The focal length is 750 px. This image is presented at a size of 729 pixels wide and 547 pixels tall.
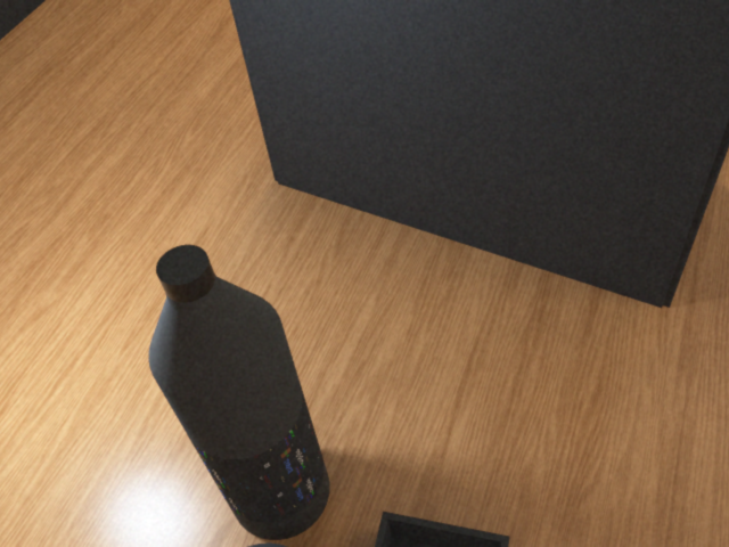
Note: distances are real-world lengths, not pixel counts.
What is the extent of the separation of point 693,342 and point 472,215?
0.249 m

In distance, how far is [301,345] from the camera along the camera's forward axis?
0.758 m

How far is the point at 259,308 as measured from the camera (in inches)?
18.56

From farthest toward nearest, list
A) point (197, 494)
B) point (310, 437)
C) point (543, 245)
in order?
point (543, 245), point (197, 494), point (310, 437)

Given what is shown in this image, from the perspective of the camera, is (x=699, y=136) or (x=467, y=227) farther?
(x=467, y=227)

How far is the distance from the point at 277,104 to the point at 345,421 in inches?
13.61

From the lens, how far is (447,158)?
29.16 inches

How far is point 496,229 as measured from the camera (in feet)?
2.564

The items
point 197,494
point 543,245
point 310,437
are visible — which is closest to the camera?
point 310,437

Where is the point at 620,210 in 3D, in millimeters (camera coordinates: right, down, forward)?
(233, -58, 680)

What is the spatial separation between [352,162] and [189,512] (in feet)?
1.287

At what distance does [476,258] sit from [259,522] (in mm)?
364

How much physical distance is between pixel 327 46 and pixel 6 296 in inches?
17.94

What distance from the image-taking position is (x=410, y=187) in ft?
2.620

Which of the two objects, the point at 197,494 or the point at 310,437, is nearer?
the point at 310,437

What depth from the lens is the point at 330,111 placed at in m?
0.772

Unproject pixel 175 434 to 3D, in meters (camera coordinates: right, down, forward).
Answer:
(-0.178, 0.152, 0.707)

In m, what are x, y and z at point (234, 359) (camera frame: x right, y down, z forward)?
(-0.078, 0.052, 0.449)

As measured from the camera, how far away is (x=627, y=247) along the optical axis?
2.329ft

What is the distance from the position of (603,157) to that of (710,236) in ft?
0.762

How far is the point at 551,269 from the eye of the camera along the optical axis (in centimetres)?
78.4

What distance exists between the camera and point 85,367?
0.766 m

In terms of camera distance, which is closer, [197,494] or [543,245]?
[197,494]
